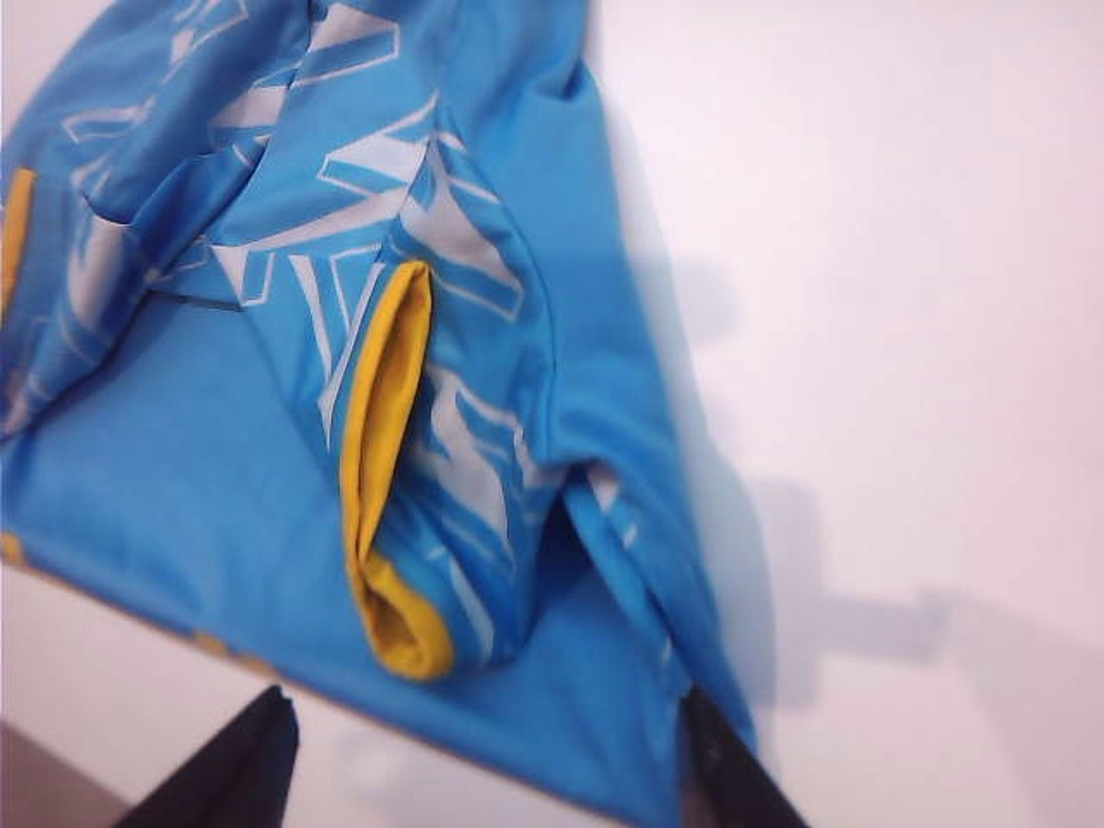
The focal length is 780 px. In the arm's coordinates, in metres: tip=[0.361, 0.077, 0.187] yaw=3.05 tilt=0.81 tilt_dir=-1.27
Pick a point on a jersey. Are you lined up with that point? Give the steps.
Jersey: pixel (226, 449)
Going straight down, the gripper lands at: (729, 623)
Gap right in the image ≈ -0.202 m
Gap up in the image ≈ 0.059 m
Image right, in the arm's axes = (cos(yaw), sin(yaw)) = (cos(3.05), sin(3.05)) = (-0.996, 0.091)
Image up, in the arm's axes = (-sin(yaw), cos(yaw)) = (-0.091, -0.996)
Move = gap right * image right + gap up * image up = -0.202 * (-0.996, 0.091) + 0.059 * (-0.091, -0.996) = (0.196, -0.077) m
New position = tip + move = (0.361, 0.077) + (0.196, -0.077) = (0.557, 0.000) m
Distance to move = sqrt(0.196^2 + (-0.077)^2) = 0.211 m
Lined up (within 0.02 m)? 0.211 >= 0.02, so no
